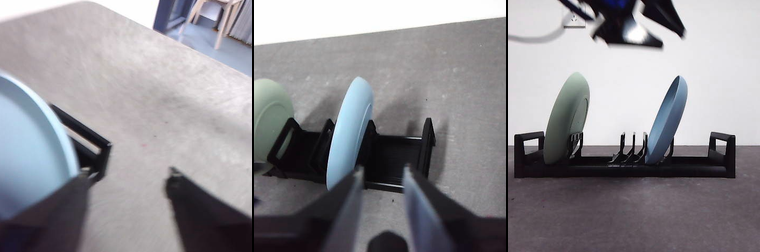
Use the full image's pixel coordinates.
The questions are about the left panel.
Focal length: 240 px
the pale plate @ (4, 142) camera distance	27.6 cm
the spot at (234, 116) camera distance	56.2 cm
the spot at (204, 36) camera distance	269.3 cm
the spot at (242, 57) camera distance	247.7 cm
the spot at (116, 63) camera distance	62.1 cm
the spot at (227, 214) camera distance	8.2 cm
